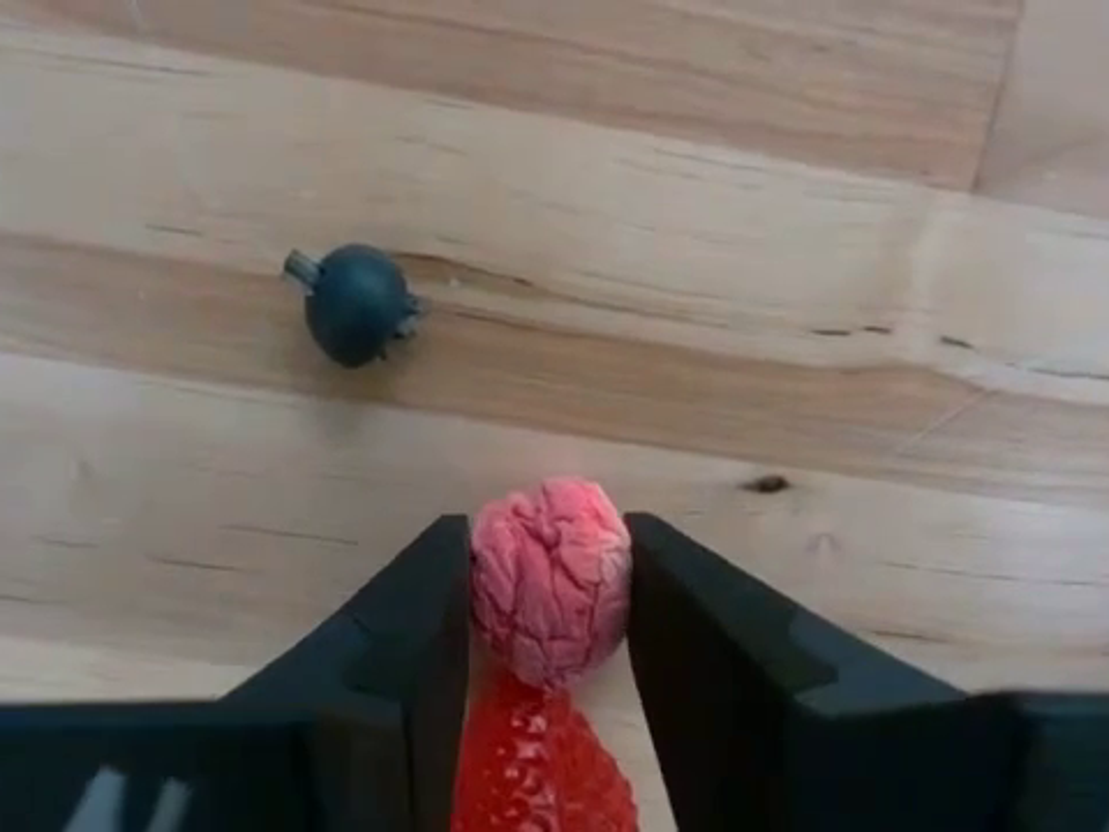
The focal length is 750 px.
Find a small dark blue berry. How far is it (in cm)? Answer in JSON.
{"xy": [356, 303], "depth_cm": 9.9}
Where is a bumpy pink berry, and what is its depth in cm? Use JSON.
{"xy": [551, 574], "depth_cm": 9.7}
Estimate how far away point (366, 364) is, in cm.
10.5
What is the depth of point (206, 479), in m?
0.112
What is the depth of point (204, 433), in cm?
11.1
